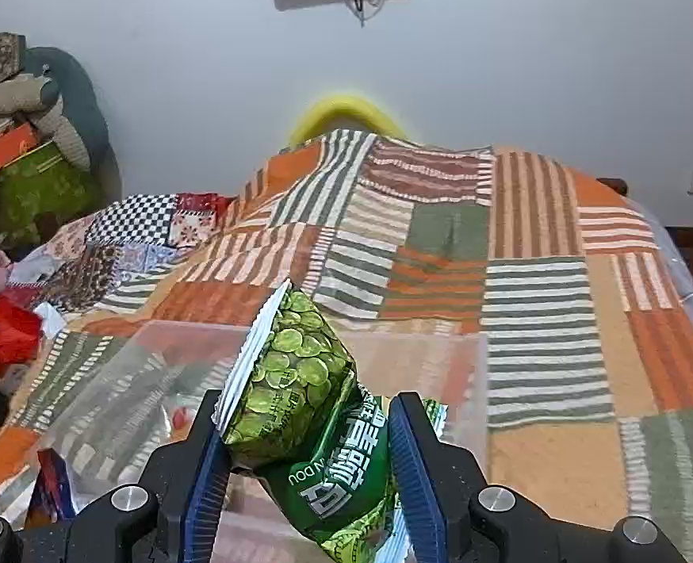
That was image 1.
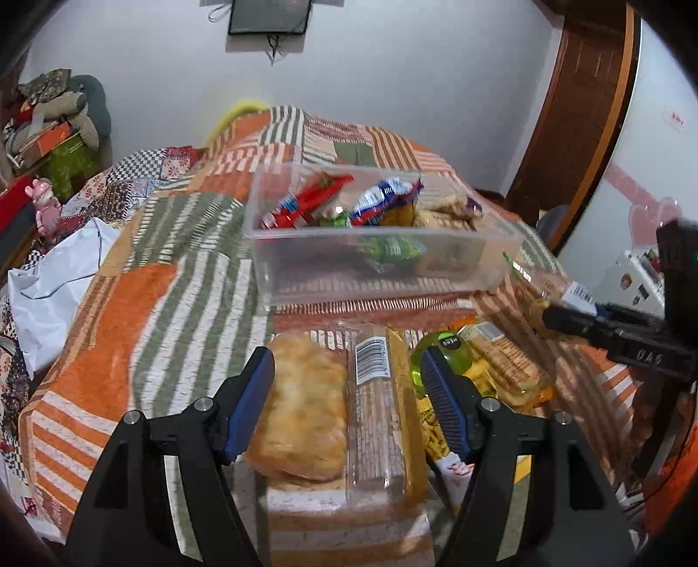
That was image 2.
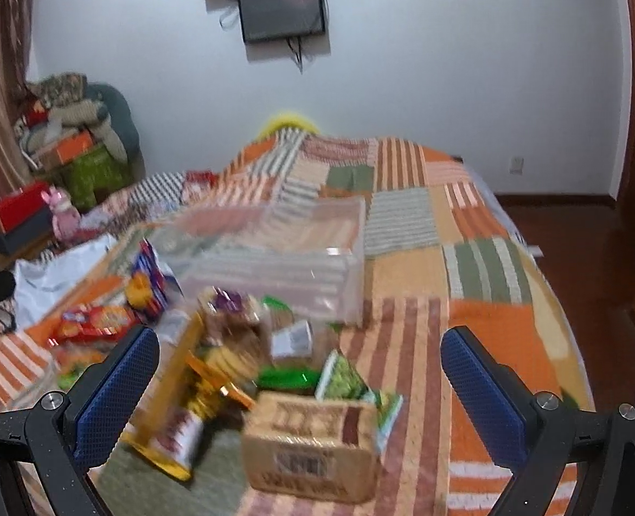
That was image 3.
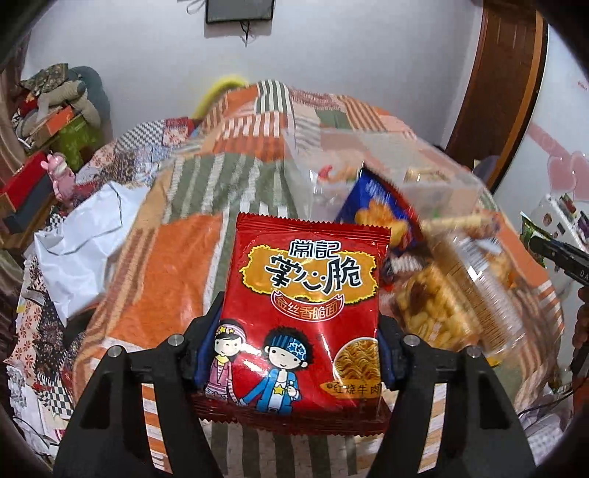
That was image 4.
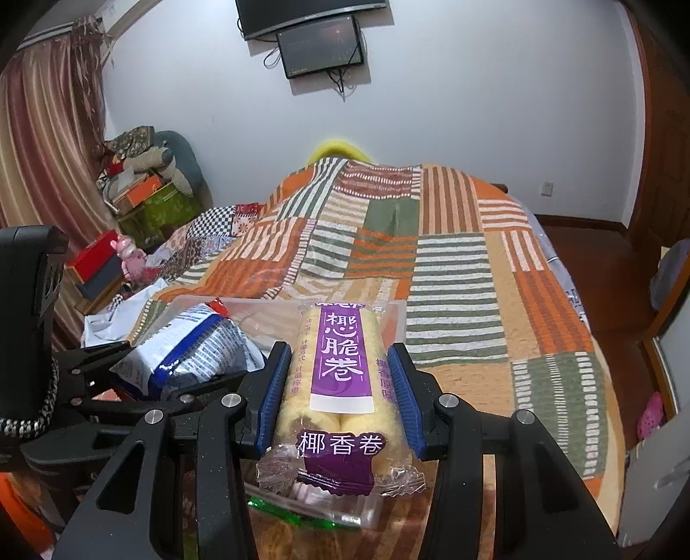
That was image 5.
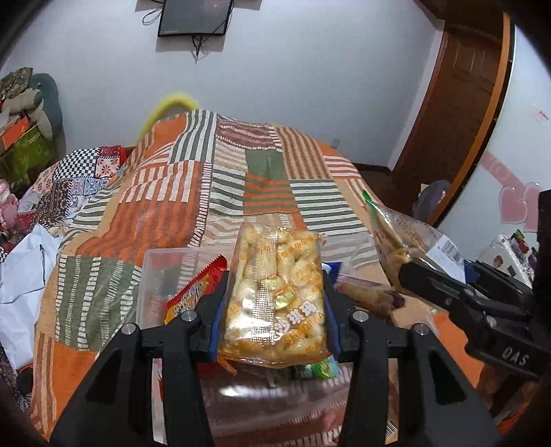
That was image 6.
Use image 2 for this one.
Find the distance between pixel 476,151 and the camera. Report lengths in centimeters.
174.9
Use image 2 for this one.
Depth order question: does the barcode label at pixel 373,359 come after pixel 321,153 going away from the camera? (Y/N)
N
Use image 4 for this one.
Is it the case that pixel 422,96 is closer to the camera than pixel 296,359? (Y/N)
N
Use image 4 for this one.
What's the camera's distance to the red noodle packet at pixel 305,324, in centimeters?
8.7
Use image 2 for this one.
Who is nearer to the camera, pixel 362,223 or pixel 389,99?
pixel 362,223
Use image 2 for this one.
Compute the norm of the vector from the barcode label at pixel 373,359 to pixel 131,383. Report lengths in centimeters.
16.9
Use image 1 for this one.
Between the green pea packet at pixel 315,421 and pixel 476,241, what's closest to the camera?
green pea packet at pixel 315,421
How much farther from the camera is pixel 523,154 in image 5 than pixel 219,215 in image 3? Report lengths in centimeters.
53.2
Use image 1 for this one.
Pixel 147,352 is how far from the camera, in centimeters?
42.1
